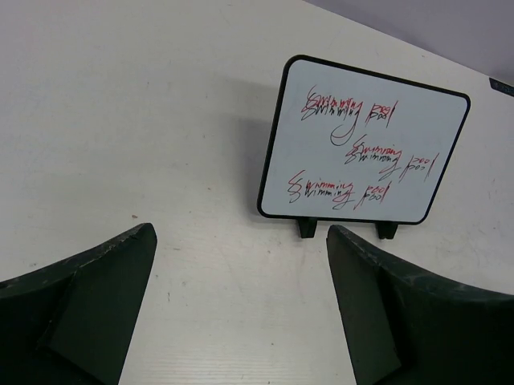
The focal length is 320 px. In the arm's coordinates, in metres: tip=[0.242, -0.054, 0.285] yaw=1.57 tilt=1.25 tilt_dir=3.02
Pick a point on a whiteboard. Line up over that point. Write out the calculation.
Whiteboard: pixel (363, 140)
Where the gripper would land: (171, 278)
Error right in the image ~ 0.230 m
Error up in the image ~ 0.182 m
Image right, in the arm's axes = (cos(yaw), sin(yaw)) = (cos(1.57), sin(1.57)) = (0.001, 1.000)
Image up, in the arm's axes = (-sin(yaw), cos(yaw)) = (-1.000, 0.001)
Move = error right * image right + error up * image up = 0.230 * (0.001, 1.000) + 0.182 * (-1.000, 0.001) = (-0.182, 0.230) m
Goal = tip + move = (0.242, -0.054) + (-0.182, 0.230) = (0.060, 0.176) m
Distance to move = sqrt((-0.182)**2 + 0.230**2) = 0.293 m
Lined up already (within 0.02 m)? 0.293 >= 0.02, so no
